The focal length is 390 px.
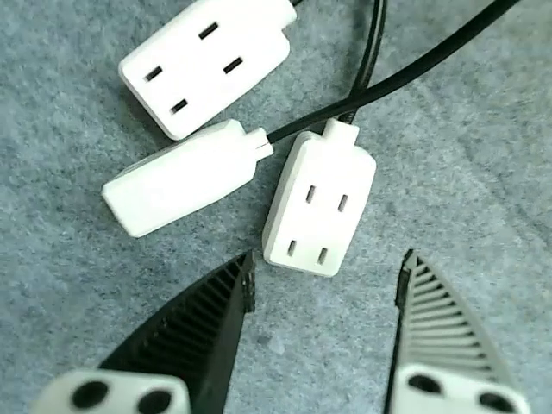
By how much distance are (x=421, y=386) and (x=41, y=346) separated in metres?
0.181

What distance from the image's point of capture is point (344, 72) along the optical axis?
0.450 ft

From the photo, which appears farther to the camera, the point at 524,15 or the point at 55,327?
the point at 55,327

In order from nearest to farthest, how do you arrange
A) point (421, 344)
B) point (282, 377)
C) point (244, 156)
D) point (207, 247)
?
point (421, 344), point (244, 156), point (207, 247), point (282, 377)

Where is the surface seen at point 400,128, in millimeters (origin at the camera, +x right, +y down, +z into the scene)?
(46, -29, 144)

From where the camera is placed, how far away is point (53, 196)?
156mm

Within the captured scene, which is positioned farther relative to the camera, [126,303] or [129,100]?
[126,303]

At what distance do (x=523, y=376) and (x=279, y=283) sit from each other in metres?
0.130

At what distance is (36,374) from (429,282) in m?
0.192

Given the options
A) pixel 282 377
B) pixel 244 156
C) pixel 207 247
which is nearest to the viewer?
pixel 244 156

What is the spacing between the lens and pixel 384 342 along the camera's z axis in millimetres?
182

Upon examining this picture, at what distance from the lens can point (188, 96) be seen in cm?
12.1

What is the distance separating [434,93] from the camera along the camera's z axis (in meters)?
0.139

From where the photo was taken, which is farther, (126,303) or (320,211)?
(126,303)

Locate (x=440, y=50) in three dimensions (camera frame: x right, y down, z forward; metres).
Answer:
(0.054, -0.052, 0.128)

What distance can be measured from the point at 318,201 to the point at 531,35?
0.301 feet

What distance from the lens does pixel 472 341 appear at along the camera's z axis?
0.084 m

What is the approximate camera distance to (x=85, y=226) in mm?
161

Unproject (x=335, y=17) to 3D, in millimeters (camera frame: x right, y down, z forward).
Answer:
(20, -64, 131)

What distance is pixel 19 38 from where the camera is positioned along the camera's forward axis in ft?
0.440

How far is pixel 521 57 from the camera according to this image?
5.30 inches

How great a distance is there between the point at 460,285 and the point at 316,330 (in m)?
0.066

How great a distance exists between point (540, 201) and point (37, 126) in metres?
0.195
